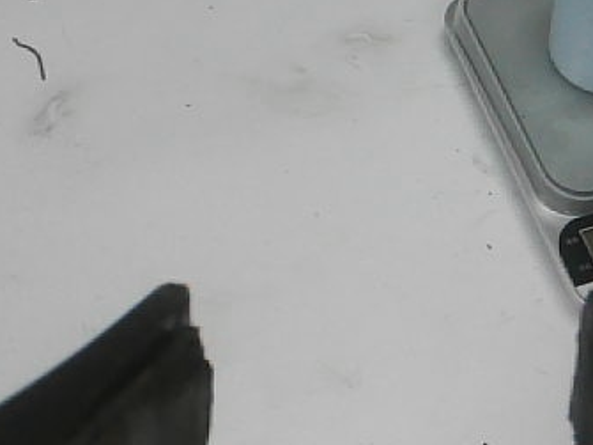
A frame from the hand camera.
<question>I'm trying to tell which is farther from the camera, the point at (438,84) or the point at (87,389).
A. the point at (438,84) B. the point at (87,389)</question>
<answer>A</answer>
<question>which is deeper the point at (18,137) or the point at (554,415)
A. the point at (18,137) B. the point at (554,415)</question>
<answer>A</answer>
<question>What distance is there between the point at (438,84) and the point at (18,137)?
A. 157 millimetres B. 314 millimetres C. 222 millimetres D. 111 millimetres</question>
<answer>C</answer>
<question>Find the distance between the point at (271,412) and the camera.
A. 276 millimetres B. 394 millimetres</question>
<answer>B</answer>
<question>How far apart, point to point, are the point at (305,325) and the point at (579,128)?
A. 324 millimetres B. 165 millimetres</question>
<answer>B</answer>
<question>Find the distance between the point at (579,128) and the camera.
A. 838 millimetres B. 416 millimetres</question>
<answer>B</answer>
<question>Need depth of the point at (305,325) from the camera.
A. 1106 millimetres B. 251 millimetres C. 411 millimetres D. 675 millimetres</question>
<answer>C</answer>
